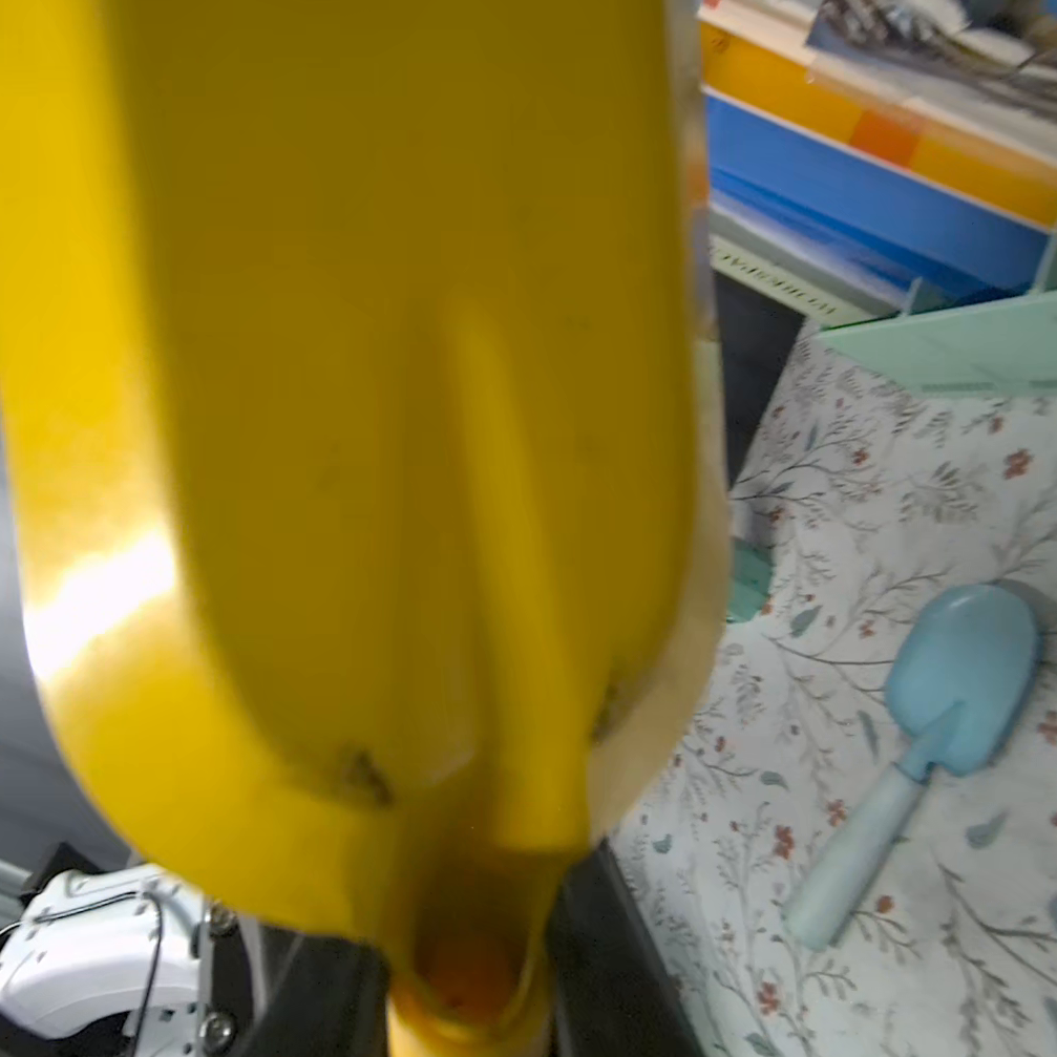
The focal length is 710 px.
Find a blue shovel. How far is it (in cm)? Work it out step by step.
Location: (959, 678)
Opposite edges: (854, 911), (1001, 588)
Apparent size = sqrt((1001 - 854)^2 + (911 - 588)^2) = 355 px
Physical size: about 17.7 cm
Depth = focal length * physical size / apparent size = 710 * 17.7 / 355 = 35.4 cm
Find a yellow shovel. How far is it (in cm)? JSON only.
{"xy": [322, 75], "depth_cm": 5.6}
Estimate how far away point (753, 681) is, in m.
0.529
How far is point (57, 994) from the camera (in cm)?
36.9
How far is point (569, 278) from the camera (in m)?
0.063
